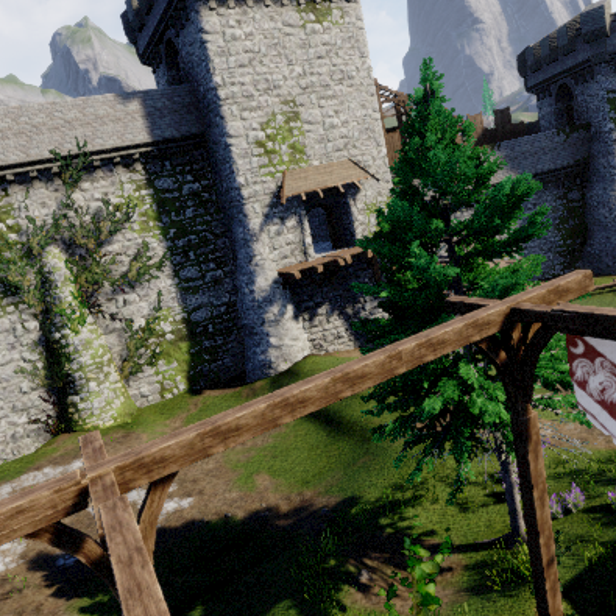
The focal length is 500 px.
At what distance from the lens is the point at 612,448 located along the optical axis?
1629 centimetres

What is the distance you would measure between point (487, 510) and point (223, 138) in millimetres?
20250

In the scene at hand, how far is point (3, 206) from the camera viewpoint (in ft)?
75.5

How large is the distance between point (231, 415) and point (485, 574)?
903cm

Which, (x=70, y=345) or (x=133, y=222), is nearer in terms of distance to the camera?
(x=70, y=345)

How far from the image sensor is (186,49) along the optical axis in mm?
25811

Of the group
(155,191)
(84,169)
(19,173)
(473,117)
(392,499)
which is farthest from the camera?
(473,117)

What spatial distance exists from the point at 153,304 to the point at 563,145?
2927cm

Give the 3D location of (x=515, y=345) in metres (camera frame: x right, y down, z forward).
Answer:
(3.12, 0.56, 7.78)

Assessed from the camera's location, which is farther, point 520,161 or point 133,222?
point 520,161

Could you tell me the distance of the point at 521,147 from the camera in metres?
34.3

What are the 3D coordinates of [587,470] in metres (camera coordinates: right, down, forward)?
(8.07, 4.70, 15.07)

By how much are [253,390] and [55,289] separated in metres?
11.3

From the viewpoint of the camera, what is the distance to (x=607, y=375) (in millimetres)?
7303

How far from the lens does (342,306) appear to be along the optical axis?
2944cm

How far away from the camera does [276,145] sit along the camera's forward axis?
26.3 metres

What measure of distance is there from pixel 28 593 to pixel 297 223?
19.9 metres

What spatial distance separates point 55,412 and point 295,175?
1763cm

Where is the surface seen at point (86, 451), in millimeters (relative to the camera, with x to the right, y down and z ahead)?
(-2556, 1639, 5603)

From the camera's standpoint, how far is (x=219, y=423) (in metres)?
5.53

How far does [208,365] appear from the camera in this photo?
2875cm

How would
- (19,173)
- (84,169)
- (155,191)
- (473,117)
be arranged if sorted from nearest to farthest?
(19,173) → (84,169) → (155,191) → (473,117)

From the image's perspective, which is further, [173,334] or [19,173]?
[173,334]
